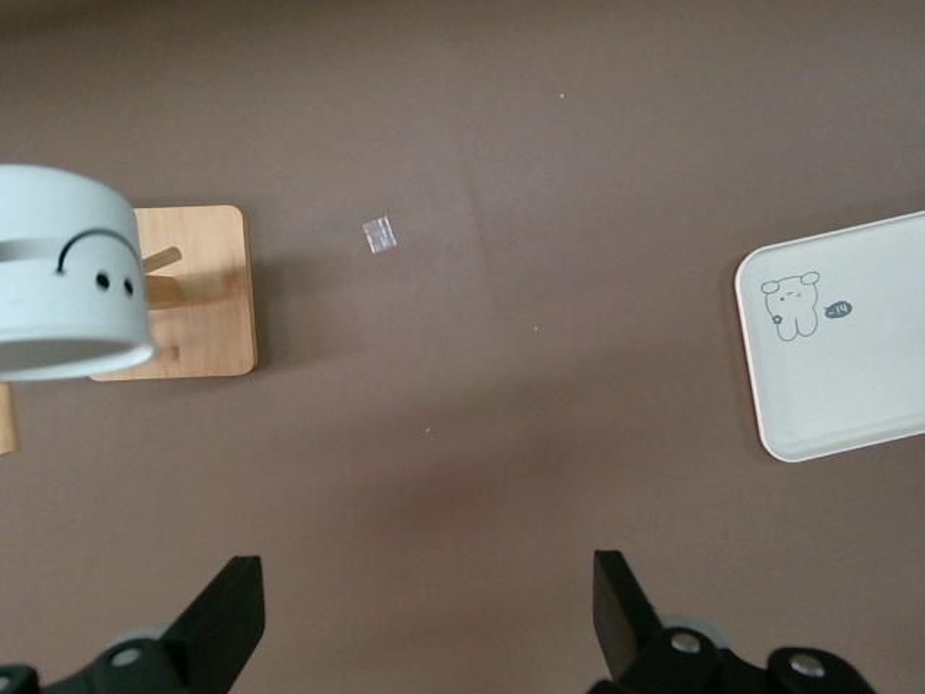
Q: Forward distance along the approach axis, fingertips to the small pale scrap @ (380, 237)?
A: around 38.1 cm
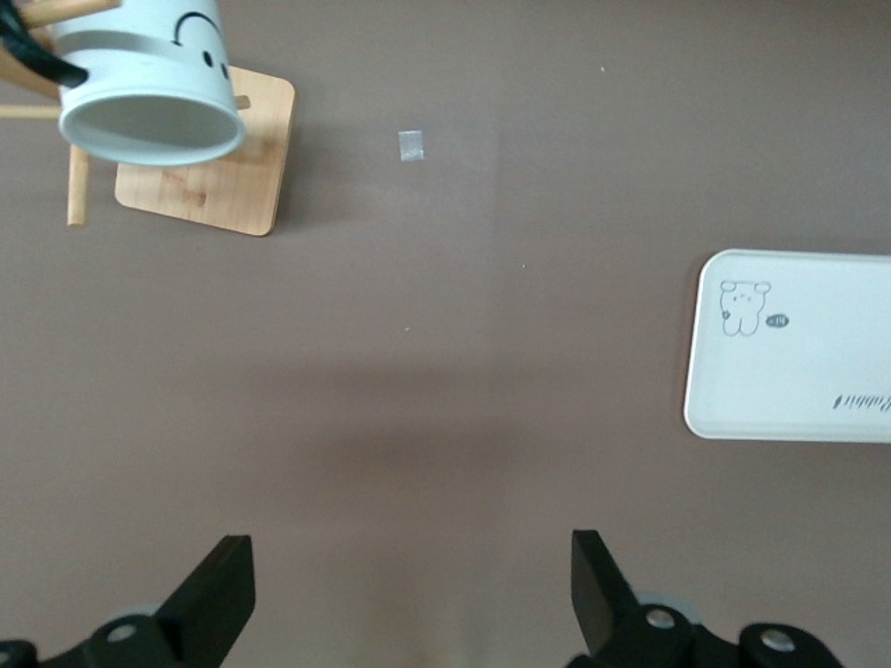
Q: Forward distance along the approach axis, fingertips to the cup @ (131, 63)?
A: around 12.0 cm
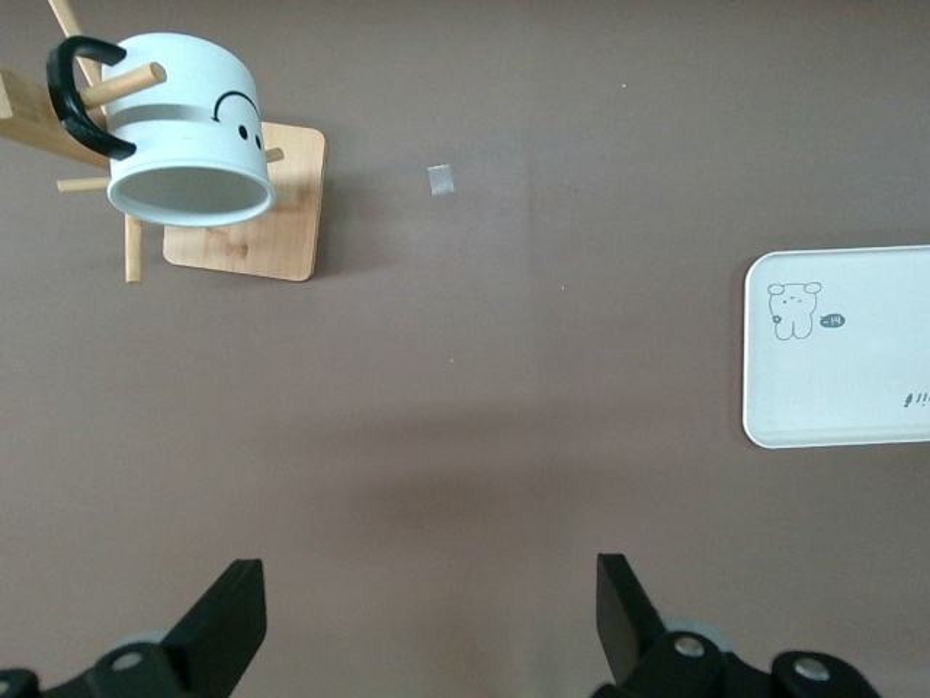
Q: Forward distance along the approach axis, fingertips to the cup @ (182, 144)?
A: around 15.7 cm
